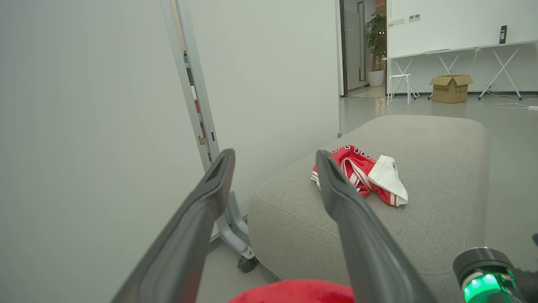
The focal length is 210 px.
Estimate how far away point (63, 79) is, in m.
0.488
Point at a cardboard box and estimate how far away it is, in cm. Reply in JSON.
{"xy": [451, 84], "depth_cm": 261.3}
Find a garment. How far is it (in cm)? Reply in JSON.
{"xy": [372, 176], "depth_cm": 48.4}
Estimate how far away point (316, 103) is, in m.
1.230
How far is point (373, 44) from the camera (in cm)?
488.1
